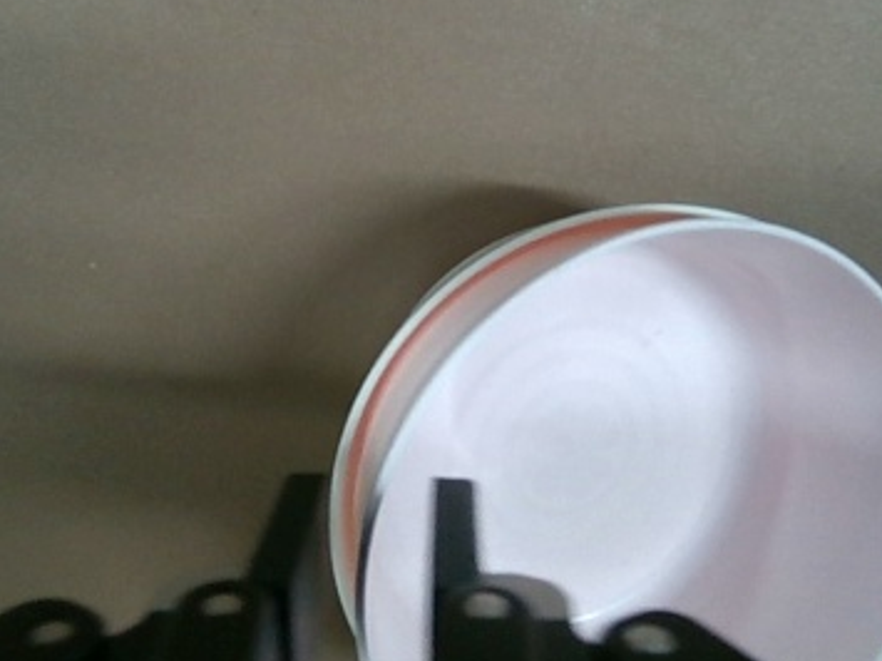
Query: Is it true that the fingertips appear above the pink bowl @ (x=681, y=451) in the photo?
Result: no
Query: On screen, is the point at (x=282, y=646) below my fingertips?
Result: yes
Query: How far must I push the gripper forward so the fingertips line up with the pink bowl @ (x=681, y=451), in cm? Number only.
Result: 5.5
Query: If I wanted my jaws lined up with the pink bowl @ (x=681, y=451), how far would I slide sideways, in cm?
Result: right by 6.5
